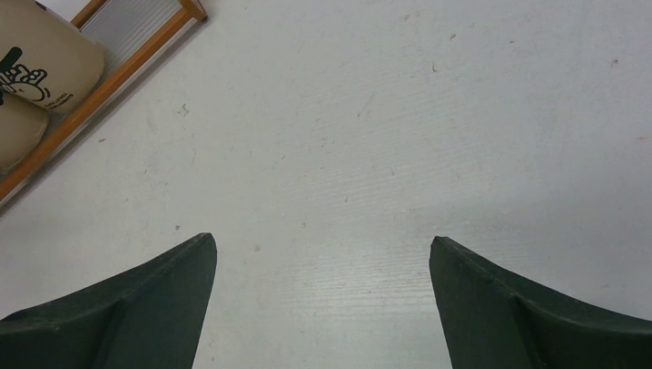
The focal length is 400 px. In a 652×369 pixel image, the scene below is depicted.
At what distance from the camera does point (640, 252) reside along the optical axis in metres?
0.202

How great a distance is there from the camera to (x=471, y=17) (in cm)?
29.5

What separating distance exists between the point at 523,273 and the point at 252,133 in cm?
24.3

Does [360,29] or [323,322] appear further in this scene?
[360,29]

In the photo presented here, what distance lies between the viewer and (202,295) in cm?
13.4

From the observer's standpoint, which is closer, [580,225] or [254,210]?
[580,225]

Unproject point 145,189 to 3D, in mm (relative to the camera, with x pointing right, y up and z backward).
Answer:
(-180, -5, -396)

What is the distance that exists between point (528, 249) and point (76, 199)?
17.91 inches

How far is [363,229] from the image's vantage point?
0.278 m

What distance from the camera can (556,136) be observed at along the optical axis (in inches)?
9.47

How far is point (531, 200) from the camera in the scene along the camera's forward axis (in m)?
0.235

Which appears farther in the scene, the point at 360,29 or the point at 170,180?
the point at 170,180

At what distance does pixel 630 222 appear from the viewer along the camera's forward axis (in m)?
0.209

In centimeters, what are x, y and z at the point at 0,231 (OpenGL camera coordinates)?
(-41.0, -6.0, -49.5)

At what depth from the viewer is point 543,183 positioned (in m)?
0.235

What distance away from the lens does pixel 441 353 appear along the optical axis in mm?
229

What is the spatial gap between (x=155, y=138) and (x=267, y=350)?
255 mm

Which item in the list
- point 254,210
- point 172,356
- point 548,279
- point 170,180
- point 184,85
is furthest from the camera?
point 184,85

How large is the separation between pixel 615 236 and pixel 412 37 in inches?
7.80

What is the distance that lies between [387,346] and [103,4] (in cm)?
56.8

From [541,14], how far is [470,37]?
4.7 cm

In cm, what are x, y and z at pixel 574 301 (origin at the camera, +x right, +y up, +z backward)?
(5.6, -2.6, -8.7)

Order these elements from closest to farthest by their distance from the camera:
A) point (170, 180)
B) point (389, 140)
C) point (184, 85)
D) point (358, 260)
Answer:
point (358, 260) < point (389, 140) < point (170, 180) < point (184, 85)
